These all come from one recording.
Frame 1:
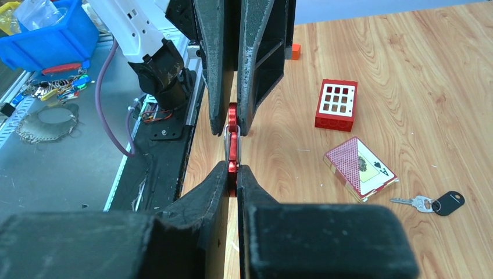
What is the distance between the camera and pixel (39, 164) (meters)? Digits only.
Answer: 0.531
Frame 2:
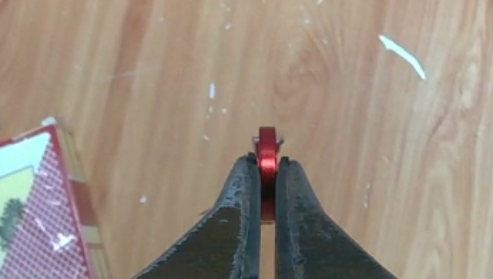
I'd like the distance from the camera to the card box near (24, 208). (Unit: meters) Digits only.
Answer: 0.332
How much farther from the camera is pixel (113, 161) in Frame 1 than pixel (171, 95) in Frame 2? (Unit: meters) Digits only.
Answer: 0.149
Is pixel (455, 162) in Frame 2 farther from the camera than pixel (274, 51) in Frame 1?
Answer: Yes.
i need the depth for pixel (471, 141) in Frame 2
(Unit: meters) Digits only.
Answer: 0.315
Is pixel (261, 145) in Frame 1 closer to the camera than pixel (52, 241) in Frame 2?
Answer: No.
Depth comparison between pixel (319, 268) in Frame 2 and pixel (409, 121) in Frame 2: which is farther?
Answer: pixel (409, 121) in Frame 2
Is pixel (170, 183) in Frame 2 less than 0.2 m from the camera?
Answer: No.
